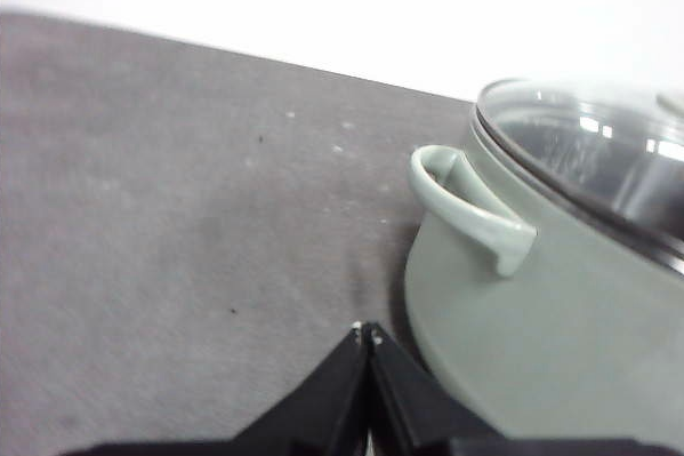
what sideways move puts the gripper in line with the pot handle? Round it. -> 0.05m to the right
How far am I from the lid, measured at the fingertips? Round it. -> 0.28m
how far forward along the approach axis is the pot handle relative to the finger tips
Round it. -> 0.08m
